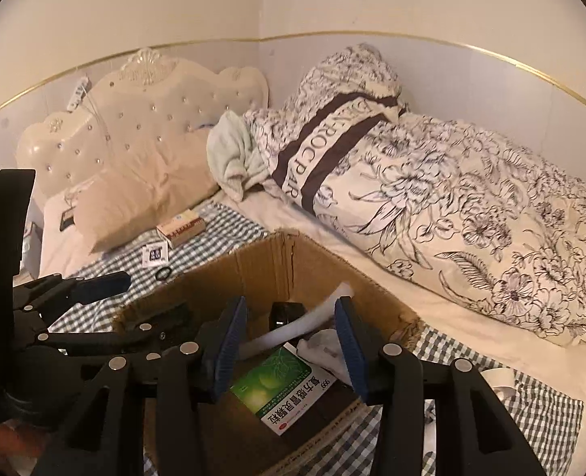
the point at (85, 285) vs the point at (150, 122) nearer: the point at (85, 285)
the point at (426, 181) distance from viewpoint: 418mm
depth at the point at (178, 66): 1039mm
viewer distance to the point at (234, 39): 1215mm
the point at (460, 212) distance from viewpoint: 381mm
